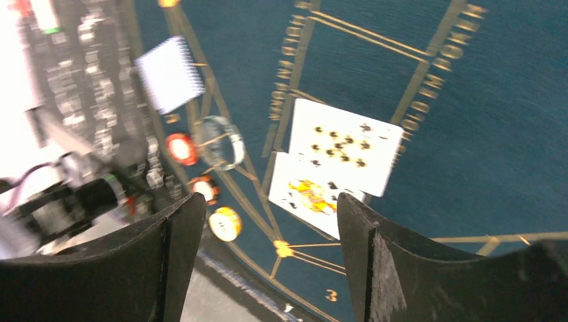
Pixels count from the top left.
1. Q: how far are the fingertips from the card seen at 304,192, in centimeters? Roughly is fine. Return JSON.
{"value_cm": 14}
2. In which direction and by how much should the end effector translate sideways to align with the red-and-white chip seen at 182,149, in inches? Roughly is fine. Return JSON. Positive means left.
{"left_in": 5}
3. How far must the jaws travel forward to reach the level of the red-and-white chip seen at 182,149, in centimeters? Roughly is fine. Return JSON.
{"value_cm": 16}
